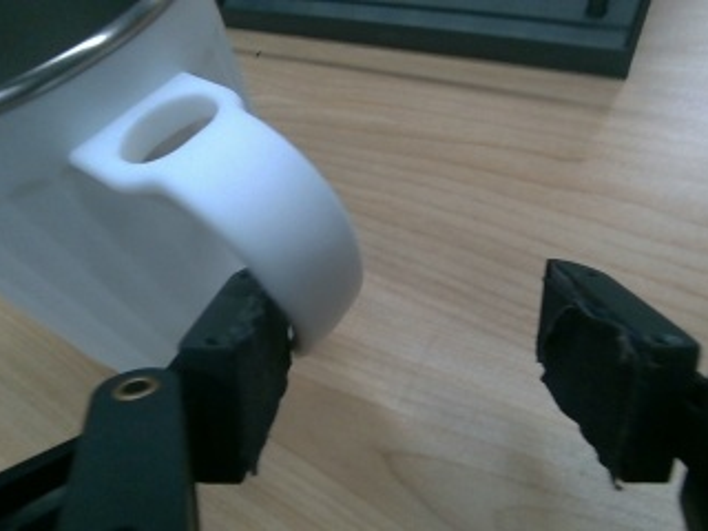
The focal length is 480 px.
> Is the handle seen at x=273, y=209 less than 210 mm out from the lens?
yes
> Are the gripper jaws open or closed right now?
open
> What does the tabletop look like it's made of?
It looks like light wood or a wood-grain laminate.
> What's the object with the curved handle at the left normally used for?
holding drinks
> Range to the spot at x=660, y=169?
about 169 mm
